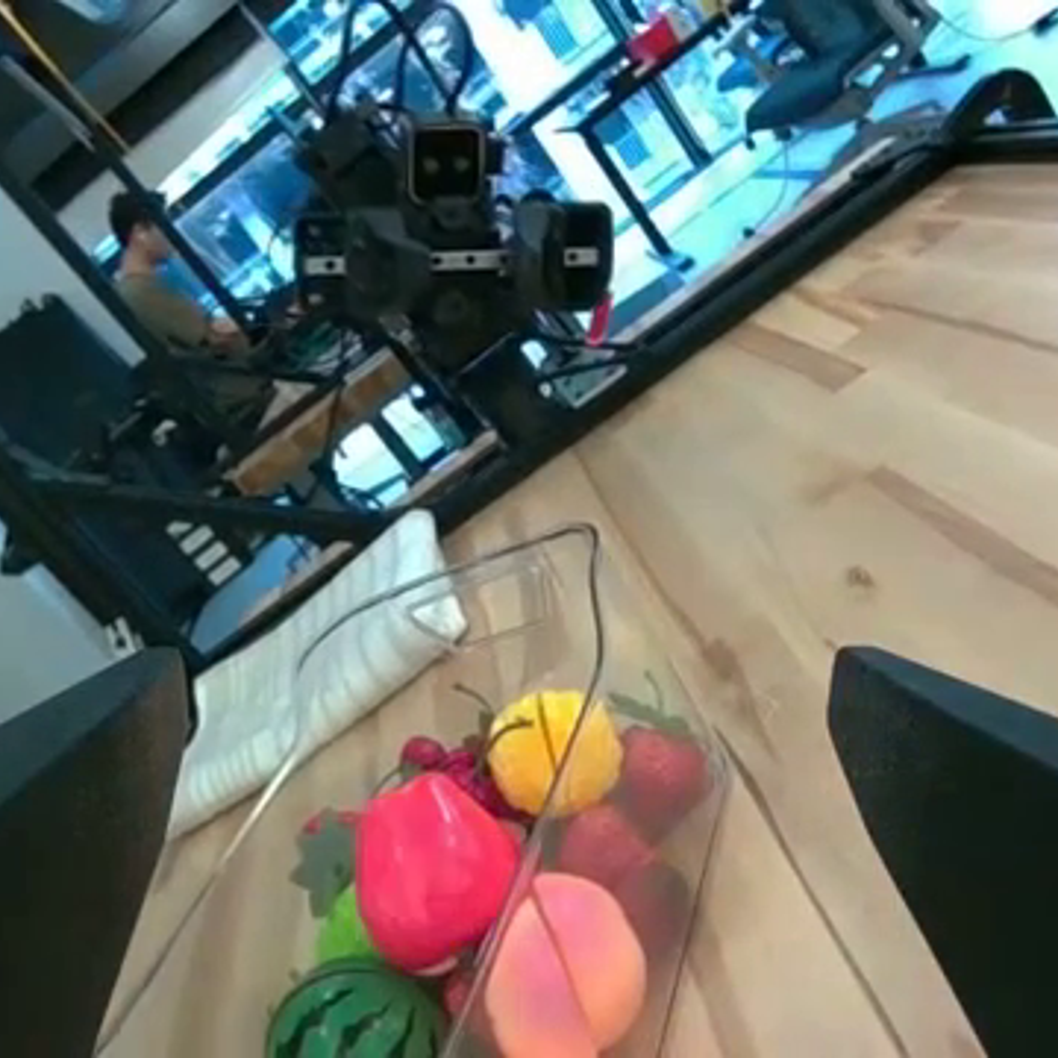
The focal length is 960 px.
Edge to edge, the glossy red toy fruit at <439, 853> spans 5cm.
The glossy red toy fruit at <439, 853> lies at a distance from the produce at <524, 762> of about 5cm.
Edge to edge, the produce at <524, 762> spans 5cm.
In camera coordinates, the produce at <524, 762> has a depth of 34cm.
